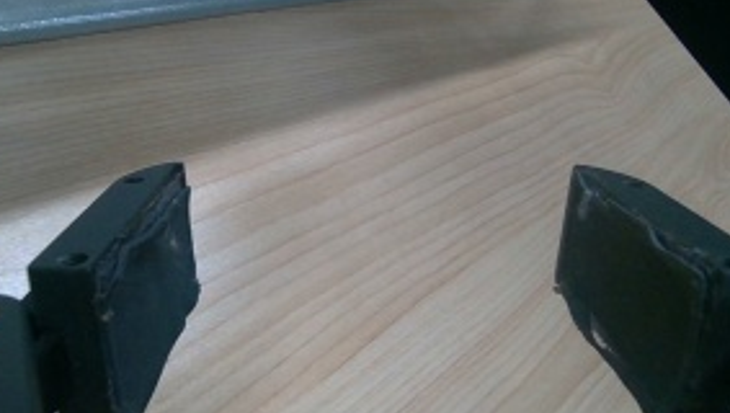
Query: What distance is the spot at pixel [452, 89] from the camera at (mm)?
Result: 296 mm.
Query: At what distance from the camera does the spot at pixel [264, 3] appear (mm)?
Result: 247 mm.
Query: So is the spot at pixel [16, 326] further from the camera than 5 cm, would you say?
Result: Yes.
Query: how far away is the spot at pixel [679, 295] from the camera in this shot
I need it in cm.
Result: 7.6 cm.
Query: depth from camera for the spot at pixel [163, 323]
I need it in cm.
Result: 9.1 cm.
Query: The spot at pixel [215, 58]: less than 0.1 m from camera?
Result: No.
